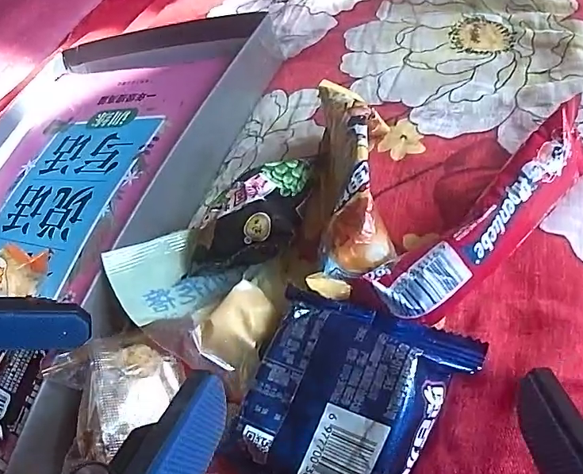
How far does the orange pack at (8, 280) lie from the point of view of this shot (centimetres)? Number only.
21.7

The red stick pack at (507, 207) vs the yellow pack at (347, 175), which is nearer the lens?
red stick pack

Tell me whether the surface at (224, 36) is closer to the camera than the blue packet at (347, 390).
no

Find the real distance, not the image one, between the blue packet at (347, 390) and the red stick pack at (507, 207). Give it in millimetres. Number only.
77

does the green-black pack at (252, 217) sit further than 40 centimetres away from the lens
no

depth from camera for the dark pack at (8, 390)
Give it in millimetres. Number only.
189

